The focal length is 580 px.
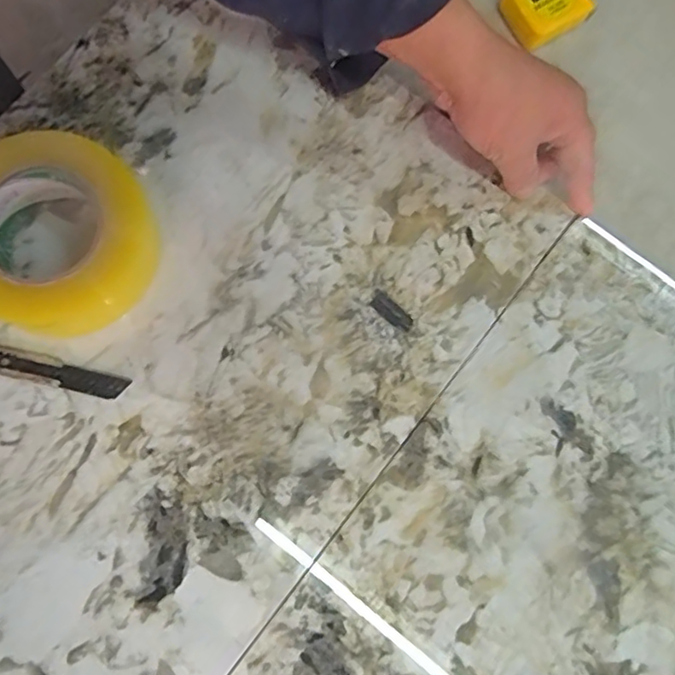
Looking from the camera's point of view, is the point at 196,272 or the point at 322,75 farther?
the point at 322,75

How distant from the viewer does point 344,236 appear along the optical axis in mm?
432

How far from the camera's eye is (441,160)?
1.483ft

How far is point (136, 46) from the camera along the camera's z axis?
46.0 cm

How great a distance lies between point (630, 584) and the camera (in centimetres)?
39.3

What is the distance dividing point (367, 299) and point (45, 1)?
1.61 metres

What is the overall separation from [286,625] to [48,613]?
0.508ft

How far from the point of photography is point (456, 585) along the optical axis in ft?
1.26

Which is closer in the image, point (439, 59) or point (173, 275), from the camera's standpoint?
point (439, 59)

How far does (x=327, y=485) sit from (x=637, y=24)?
464 millimetres

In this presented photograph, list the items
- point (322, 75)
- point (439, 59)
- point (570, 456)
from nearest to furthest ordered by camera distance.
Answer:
point (439, 59) → point (570, 456) → point (322, 75)

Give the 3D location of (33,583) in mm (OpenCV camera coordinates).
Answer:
(-199, 161, 368)

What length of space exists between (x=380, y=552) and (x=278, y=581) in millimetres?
70

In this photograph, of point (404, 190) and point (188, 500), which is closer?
point (188, 500)

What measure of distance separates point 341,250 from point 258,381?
0.377ft

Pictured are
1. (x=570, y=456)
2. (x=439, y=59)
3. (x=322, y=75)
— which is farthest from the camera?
(x=322, y=75)

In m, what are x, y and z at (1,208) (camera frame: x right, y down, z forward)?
(-0.234, -0.089, 0.393)

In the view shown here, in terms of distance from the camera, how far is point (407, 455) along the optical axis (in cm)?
40.1

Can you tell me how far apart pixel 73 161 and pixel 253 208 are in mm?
127

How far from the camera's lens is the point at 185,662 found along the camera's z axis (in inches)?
14.31

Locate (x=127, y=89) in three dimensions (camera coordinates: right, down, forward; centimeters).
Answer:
(-16.4, -19.4, 44.8)

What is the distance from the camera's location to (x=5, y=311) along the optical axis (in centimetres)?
36.6

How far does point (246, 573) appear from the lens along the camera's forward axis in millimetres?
377
